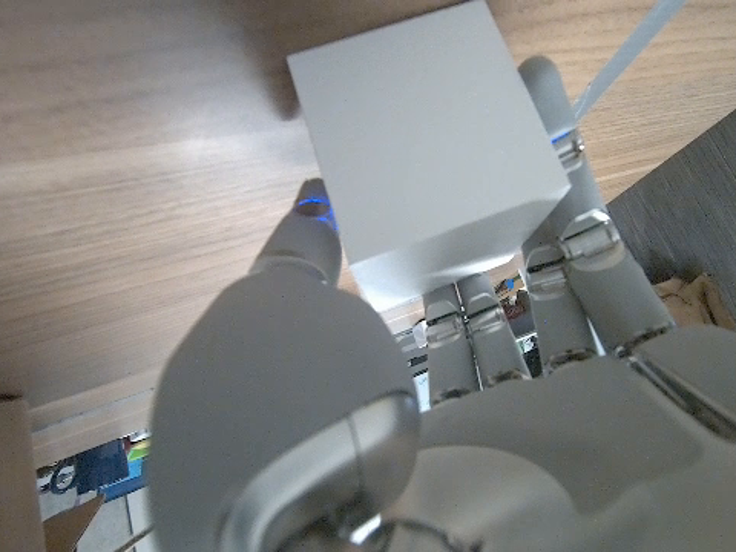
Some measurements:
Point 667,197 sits 118 cm from the camera.
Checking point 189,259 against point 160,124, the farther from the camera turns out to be point 189,259.
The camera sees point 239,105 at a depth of 12 cm.
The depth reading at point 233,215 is 18 cm.
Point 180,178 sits 15 cm from the camera.
